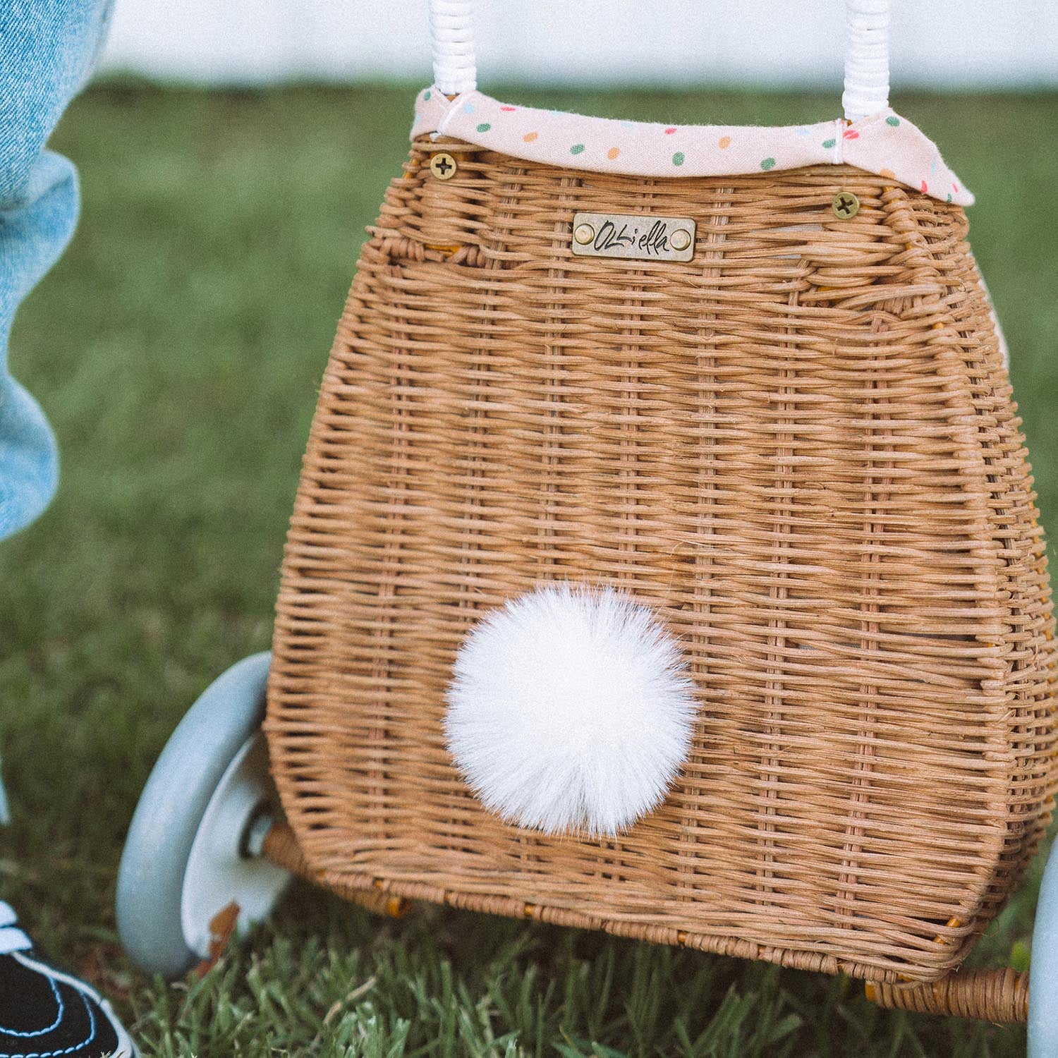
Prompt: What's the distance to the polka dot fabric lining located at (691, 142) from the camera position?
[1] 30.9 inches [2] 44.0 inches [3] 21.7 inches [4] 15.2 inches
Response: [1] 30.9 inches

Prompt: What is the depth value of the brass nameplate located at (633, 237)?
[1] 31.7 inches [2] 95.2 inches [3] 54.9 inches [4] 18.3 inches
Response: [1] 31.7 inches

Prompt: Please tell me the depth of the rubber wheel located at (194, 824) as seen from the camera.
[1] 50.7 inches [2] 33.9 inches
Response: [2] 33.9 inches

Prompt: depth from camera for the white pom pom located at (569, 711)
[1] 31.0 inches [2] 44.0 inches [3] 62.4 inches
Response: [1] 31.0 inches

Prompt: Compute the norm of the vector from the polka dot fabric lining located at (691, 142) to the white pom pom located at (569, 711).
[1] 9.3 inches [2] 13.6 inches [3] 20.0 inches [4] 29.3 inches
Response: [1] 9.3 inches

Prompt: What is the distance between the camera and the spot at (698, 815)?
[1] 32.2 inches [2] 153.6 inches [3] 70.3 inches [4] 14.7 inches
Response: [1] 32.2 inches

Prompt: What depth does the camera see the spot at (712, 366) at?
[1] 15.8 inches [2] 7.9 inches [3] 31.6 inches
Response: [3] 31.6 inches

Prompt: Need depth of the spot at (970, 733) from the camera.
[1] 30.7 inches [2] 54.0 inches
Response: [1] 30.7 inches

